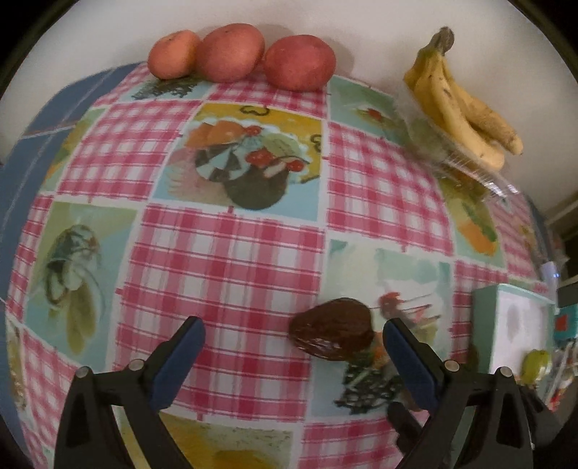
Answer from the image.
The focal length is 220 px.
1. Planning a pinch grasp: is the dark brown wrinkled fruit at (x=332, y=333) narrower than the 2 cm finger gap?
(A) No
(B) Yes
A
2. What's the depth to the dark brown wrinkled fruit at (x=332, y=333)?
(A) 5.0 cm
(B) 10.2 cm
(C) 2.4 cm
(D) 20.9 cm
B
